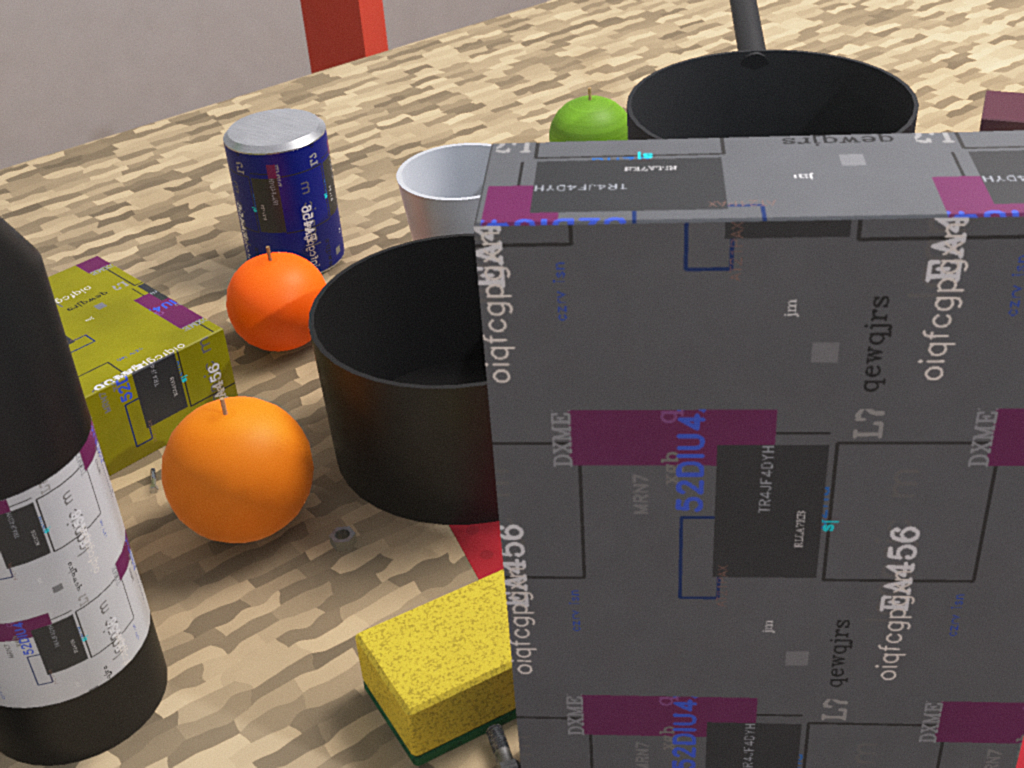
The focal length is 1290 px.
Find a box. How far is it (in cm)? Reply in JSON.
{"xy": [137, 358], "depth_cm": 77.5}
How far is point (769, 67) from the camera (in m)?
0.984
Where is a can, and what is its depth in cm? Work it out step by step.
Location: (285, 186)
Opposite edges: (235, 201), (334, 186)
Apparent span = √((334 − 235)² + (201 − 186)²) = 100 px
Actual span ≈ 7.2 cm
Depth = focal length × actual span ÷ apparent span = 1290 × 7.2 ÷ 100 = 92.9 cm
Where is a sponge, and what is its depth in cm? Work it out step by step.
Location: (442, 669)
Opposite edges: (423, 604), (480, 735)
Apparent span = √((480 − 423)² + (735 − 604)²) = 143 px
Actual span ≈ 6.7 cm
Depth = focal length × actual span ÷ apparent span = 1290 × 6.7 ÷ 143 = 60.4 cm
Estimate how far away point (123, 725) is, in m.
0.604
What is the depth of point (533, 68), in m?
1.291
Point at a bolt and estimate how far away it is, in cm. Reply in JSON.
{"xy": [501, 748], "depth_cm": 57.8}
